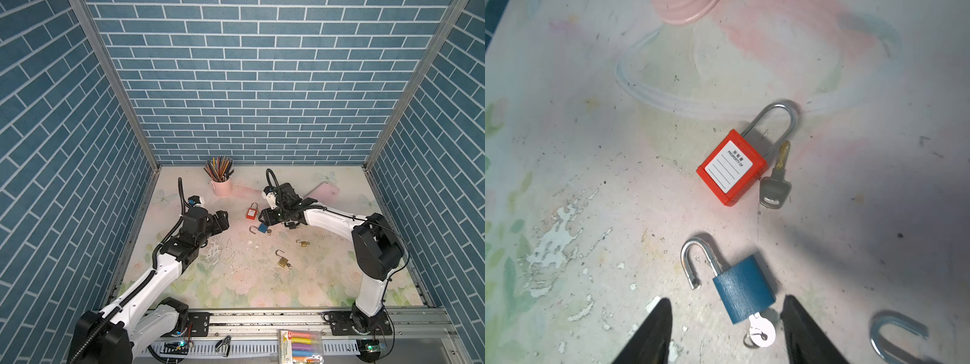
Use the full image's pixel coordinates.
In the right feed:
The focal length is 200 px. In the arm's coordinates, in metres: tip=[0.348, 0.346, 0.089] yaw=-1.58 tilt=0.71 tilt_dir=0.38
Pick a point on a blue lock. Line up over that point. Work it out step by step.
Blue lock: at (743, 289)
Going straight down, the gripper lands at: (748, 278)
Offset right in the picture ≈ -0.004 m
Offset up in the picture ≈ -0.008 m
Picture right, in the arm's axes = (cos(yaw), sin(yaw)) = (cos(-1.58), sin(-1.58)) = (-0.009, -1.000)
Picture up, in the arm's axes = (-sin(yaw), cos(yaw)) = (1.000, -0.009)
Move = offset right × picture right + offset up × picture up = -0.004 × (-0.009, -1.000) + (-0.008) × (1.000, -0.009) = (-0.008, 0.004) m
Goal = tip + move = (0.348, 0.346) + (-0.008, 0.004) = (0.340, 0.350) m
Distance to move = √((-0.008)² + 0.004²) = 0.009 m
Lined up already (within 0.02 m)? 0.009 < 0.02, so yes
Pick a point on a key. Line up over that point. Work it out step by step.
Key: at (760, 332)
Going straight down, the gripper lands at: (748, 278)
Offset right in the picture ≈ 0.006 m
Offset up in the picture ≈ -0.038 m
Picture right, in the arm's axes = (cos(yaw), sin(yaw)) = (cos(-1.58), sin(-1.58)) = (-0.009, -1.000)
Picture up, in the arm's axes = (-sin(yaw), cos(yaw)) = (1.000, -0.009)
Move = offset right × picture right + offset up × picture up = 0.006 × (-0.009, -1.000) + (-0.038) × (1.000, -0.009) = (-0.038, -0.006) m
Goal = tip + move = (0.348, 0.346) + (-0.038, -0.006) = (0.310, 0.340) m
Distance to move = √((-0.038)² + (-0.006)²) = 0.038 m
Lined up already (within 0.02 m)? 0.038 ≥ 0.02, so no
